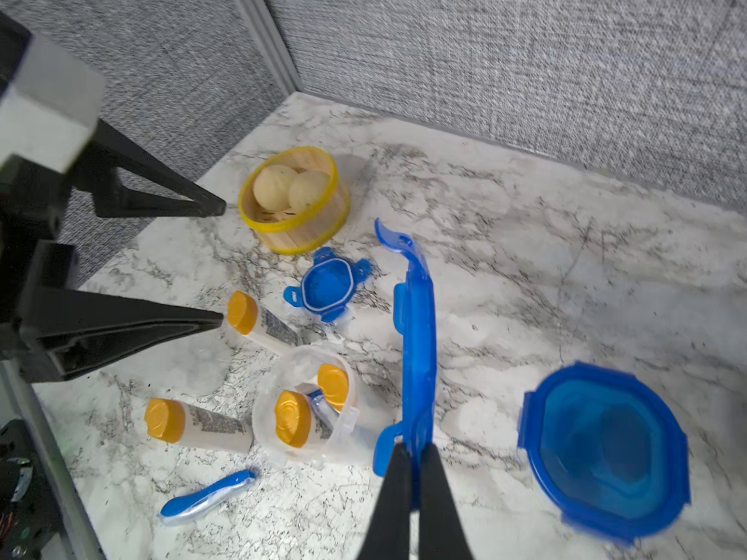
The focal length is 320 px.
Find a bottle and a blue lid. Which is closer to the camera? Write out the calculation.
Bottle: at (184, 425), depth ≈ 29.9 cm
Blue lid: at (602, 439), depth ≈ 20.0 cm
Compare the depths: 20.0 < 29.9
Closer to the camera: blue lid
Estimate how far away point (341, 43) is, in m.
0.647
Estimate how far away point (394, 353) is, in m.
0.402
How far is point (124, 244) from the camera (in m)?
0.673
